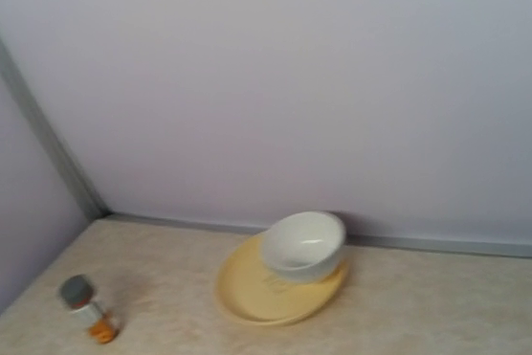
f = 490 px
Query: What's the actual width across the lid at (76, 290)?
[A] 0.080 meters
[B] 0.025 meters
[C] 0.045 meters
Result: C
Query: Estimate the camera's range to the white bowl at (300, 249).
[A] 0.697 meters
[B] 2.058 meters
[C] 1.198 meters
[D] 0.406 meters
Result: A
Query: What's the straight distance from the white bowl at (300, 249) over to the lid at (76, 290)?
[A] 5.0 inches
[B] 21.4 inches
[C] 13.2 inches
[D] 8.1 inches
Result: C
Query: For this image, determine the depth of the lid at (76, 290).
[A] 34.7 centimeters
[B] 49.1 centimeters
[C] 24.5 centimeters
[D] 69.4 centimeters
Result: D
